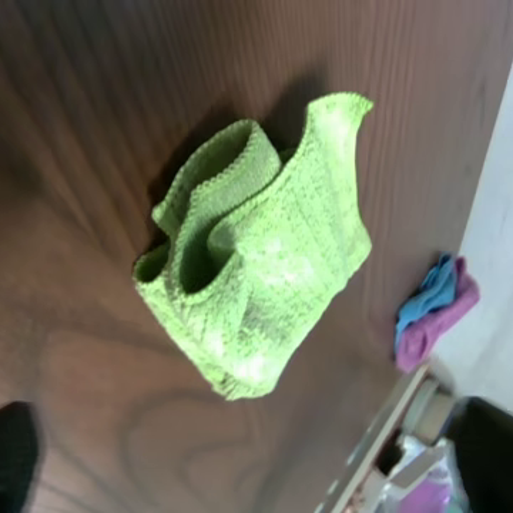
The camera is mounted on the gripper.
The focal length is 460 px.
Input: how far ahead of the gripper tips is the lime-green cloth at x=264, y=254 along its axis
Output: ~10.4cm.
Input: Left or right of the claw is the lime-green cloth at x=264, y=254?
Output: Right.
